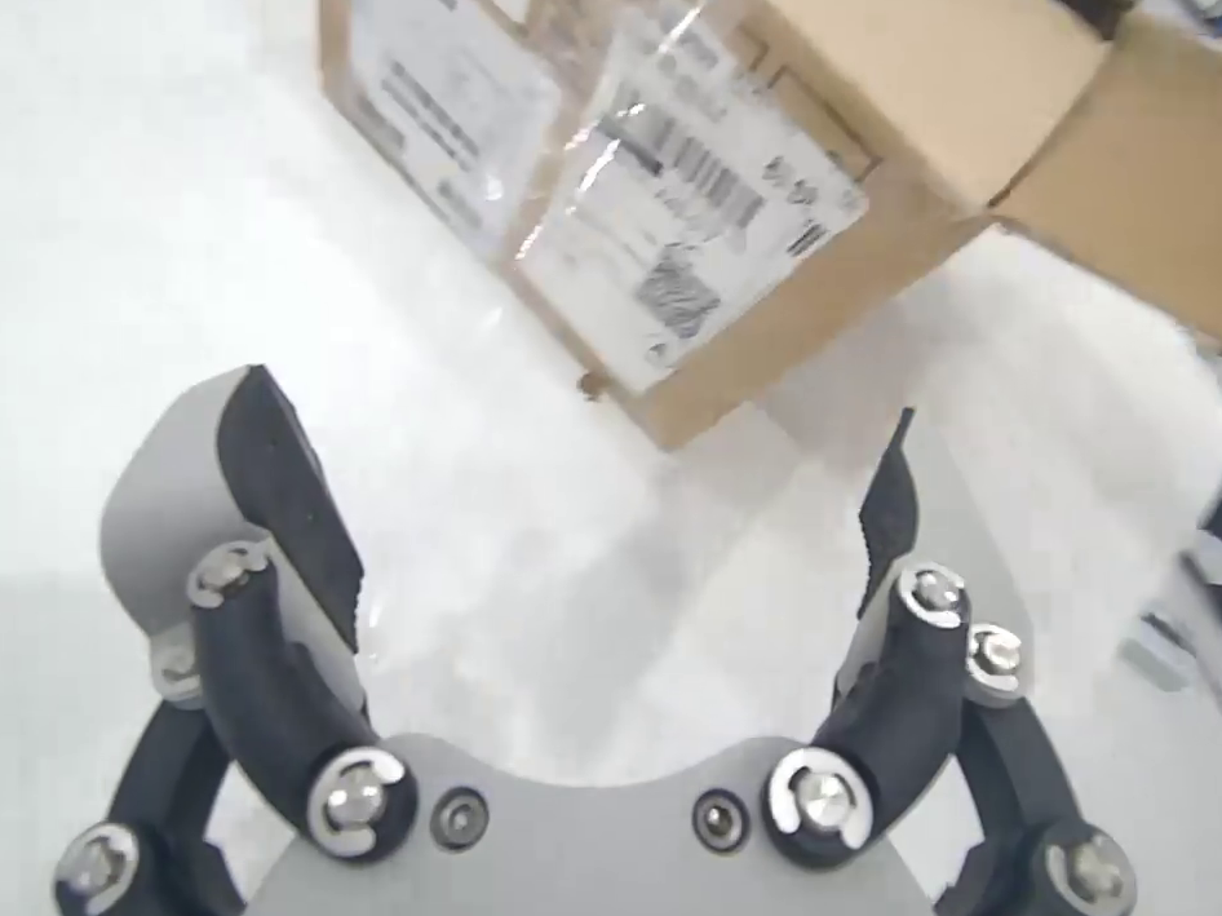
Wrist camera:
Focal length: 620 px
[request] Give me the width of the barcode sticker at x=694, y=193, please. Roughly is fine.
[reply] 8cm
[request] How much distance lies between the box at x=705, y=41 and the barcode sticker at x=694, y=193, point to point? Roughly is fine.
[reply] 4cm
[request] What is the depth value of the barcode sticker at x=694, y=193? Roughly is fine.
[reply] 18cm
